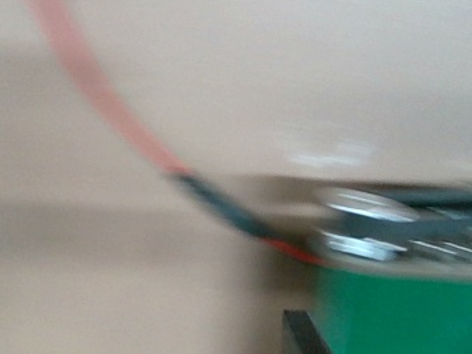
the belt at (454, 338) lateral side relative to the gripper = right
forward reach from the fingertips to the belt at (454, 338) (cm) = 5.5
